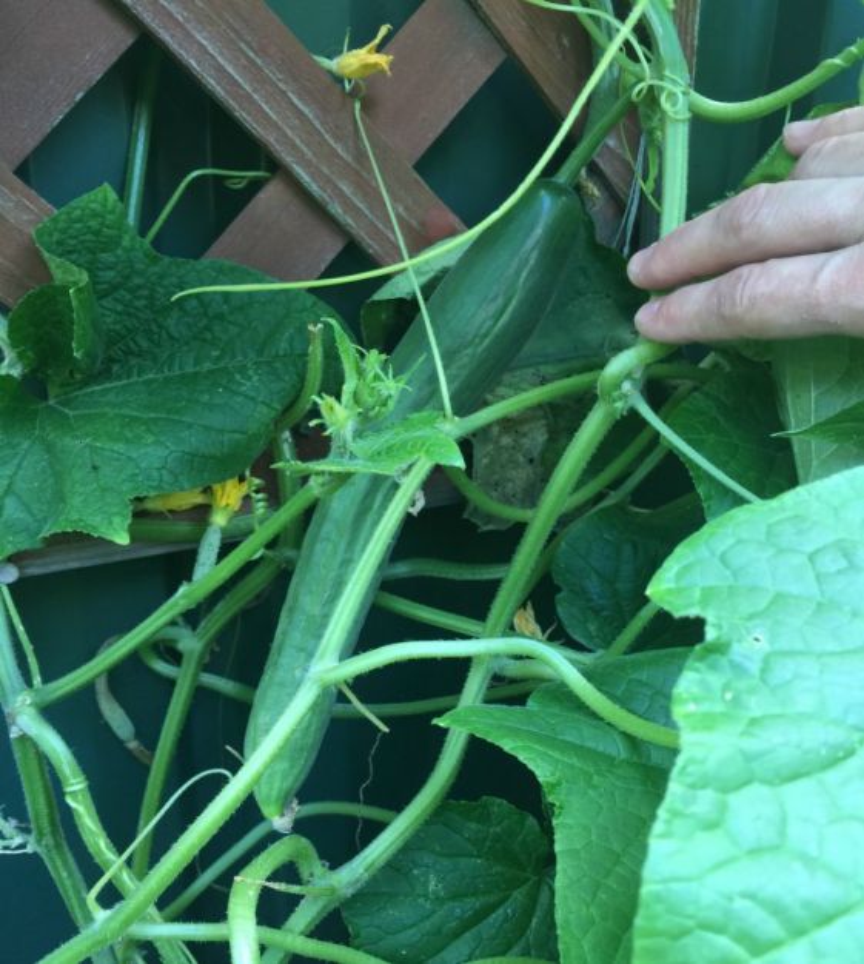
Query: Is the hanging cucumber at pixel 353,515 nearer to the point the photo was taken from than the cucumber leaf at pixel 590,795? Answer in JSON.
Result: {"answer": false}
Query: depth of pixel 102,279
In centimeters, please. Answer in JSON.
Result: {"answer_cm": 54.1}
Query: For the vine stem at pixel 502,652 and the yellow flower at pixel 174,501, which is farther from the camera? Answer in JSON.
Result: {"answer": "yellow flower"}
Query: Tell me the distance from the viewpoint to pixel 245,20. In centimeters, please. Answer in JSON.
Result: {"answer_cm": 54.2}
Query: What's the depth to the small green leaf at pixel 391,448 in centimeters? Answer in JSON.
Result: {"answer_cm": 44.2}
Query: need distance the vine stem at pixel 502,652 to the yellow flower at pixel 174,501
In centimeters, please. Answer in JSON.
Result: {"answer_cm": 16.4}
